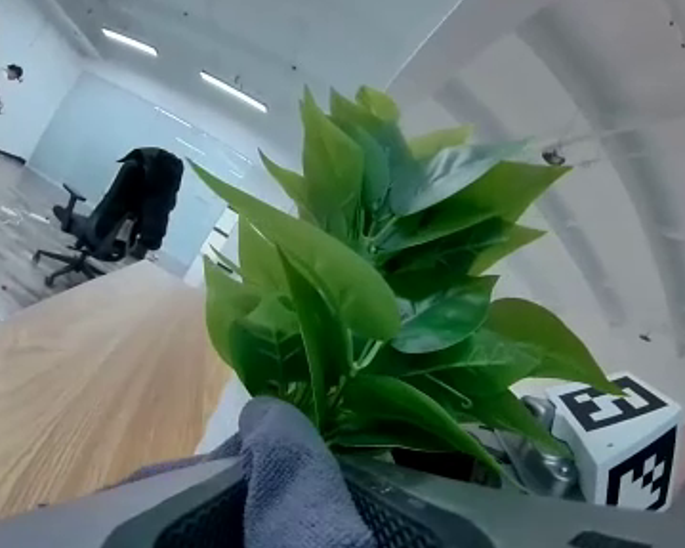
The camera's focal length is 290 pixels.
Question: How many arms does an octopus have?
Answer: Eight

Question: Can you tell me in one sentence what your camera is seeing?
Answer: A leafy green plant fills the middle of the view, with a grey cloth in front of it, a wooden surface to the left, a marker cube to the right and an office chair in the bright room behind.

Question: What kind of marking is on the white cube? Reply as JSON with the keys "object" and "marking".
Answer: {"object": "white cube", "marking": "black-and-white square fiducial patterns"}

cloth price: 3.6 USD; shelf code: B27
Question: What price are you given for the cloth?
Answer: The cloth's price is 3.6 USD.

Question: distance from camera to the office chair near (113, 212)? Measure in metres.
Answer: 1.51

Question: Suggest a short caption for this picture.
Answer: Leafy green plant in a bright office

